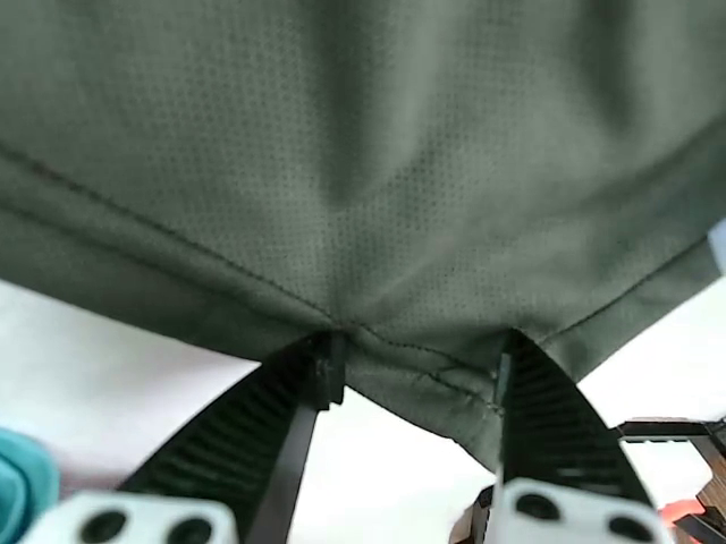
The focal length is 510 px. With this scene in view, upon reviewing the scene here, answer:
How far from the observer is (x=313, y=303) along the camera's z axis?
0.375 feet

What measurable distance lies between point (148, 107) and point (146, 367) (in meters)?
0.068

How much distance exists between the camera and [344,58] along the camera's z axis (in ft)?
0.273

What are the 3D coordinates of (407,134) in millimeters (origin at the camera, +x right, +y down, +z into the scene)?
(8, -25, 92)

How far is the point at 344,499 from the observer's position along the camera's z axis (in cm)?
20.0

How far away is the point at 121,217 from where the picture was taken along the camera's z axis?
92mm

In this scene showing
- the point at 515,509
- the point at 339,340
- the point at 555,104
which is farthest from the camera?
the point at 339,340

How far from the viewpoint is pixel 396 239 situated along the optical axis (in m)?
0.106

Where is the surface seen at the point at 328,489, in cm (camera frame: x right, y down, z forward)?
(-1.3, 7.9, 18.8)

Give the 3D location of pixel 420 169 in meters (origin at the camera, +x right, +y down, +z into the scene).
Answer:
(0.011, -0.020, 0.097)

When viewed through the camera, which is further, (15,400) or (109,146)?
(15,400)

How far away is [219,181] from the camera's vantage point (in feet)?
0.297

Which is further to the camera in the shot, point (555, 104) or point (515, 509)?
point (555, 104)

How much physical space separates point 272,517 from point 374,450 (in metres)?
0.095

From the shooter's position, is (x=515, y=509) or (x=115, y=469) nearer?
(x=515, y=509)

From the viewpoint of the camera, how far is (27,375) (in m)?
0.114

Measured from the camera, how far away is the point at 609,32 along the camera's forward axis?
0.302ft

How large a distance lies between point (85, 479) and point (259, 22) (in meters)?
0.136

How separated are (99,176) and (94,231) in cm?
1.2

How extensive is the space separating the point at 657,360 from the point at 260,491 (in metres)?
0.173

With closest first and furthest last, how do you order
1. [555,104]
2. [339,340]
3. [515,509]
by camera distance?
[515,509] → [555,104] → [339,340]

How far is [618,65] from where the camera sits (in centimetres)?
9.6

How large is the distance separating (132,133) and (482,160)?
6.2cm
